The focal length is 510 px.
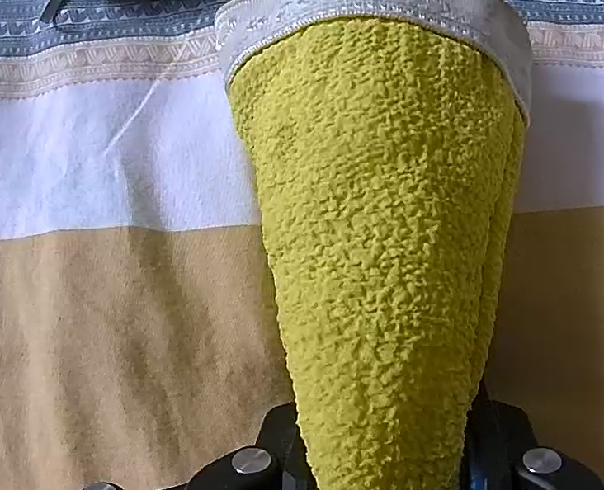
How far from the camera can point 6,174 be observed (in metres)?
0.14

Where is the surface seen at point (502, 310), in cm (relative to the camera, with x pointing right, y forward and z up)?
(4.7, 11.5, -1.6)

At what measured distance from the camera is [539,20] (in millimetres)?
151

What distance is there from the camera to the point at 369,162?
0.09m

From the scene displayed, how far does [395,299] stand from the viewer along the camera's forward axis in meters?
0.08

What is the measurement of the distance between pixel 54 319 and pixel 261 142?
0.244ft

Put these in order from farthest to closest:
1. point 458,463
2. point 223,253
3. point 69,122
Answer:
point 69,122 > point 223,253 > point 458,463

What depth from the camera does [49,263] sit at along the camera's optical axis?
131 mm

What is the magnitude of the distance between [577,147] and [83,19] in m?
0.18

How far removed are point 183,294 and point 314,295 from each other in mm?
54

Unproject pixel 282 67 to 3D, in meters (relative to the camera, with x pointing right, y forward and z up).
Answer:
(-0.005, 0.104, 0.038)

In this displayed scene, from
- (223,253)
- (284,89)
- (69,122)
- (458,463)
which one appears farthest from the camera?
(69,122)

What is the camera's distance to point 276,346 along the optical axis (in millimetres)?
117

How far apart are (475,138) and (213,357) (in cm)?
7.6

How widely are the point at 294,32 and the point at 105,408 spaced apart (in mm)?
97

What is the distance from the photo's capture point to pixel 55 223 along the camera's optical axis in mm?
136

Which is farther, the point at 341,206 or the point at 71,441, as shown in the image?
the point at 71,441

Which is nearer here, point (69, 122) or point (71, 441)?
point (71, 441)

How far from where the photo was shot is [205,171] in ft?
0.45

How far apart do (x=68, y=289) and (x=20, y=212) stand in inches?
1.32

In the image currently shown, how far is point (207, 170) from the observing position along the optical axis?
5.38 inches

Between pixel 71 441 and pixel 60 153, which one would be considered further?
pixel 60 153

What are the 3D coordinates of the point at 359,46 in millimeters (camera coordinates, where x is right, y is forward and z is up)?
(10, 96, 39)
